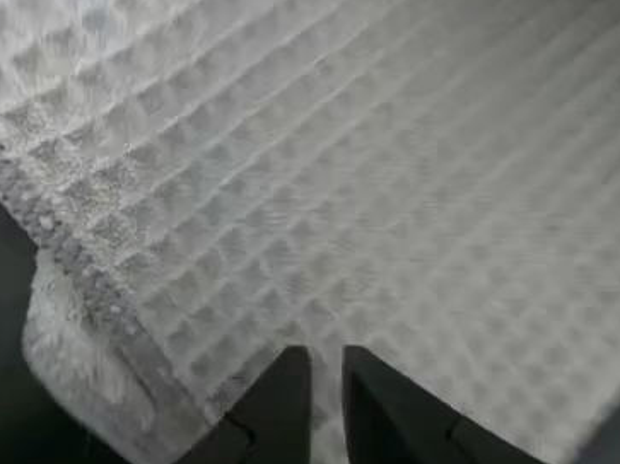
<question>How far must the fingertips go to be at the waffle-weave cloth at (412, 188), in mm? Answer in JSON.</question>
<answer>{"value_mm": 47}</answer>
